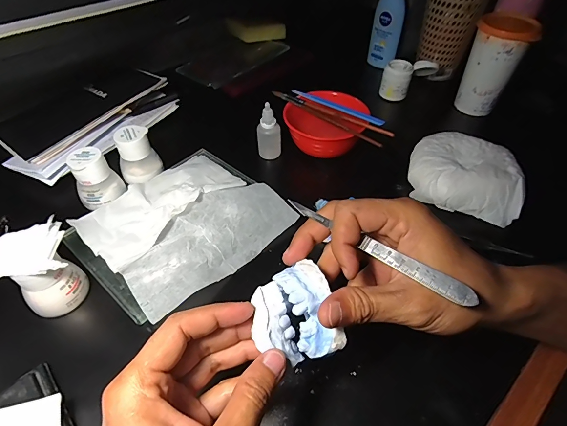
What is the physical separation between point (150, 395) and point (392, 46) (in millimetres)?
624

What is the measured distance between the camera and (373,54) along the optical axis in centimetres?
62.9

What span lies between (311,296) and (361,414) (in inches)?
4.63

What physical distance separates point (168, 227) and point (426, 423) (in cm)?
29.2

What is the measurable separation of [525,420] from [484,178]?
0.229m

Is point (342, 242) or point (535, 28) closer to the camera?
point (342, 242)

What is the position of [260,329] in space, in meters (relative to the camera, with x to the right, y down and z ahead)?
(-0.014, 0.072, 0.214)

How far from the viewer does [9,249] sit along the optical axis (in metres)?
0.285

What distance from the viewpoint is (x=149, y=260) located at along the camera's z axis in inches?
13.21

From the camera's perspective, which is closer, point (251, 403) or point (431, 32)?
point (251, 403)

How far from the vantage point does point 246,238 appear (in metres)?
0.367

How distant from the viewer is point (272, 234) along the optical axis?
0.378 metres

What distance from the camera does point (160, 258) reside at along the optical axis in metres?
0.339

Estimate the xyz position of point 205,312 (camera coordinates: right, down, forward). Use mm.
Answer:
(-47, 60, 207)

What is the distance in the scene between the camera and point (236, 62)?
0.706m

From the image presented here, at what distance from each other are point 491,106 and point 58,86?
2.216 feet

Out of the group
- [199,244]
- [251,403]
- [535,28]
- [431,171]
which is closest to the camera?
[251,403]

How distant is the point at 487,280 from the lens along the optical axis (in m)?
0.215

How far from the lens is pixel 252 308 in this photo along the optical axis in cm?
22.1

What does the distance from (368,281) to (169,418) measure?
156mm

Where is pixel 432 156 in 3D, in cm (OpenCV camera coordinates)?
(17.7, -6.7, 41.0)

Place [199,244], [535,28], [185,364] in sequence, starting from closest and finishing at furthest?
[185,364]
[199,244]
[535,28]

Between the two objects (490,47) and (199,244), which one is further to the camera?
(490,47)
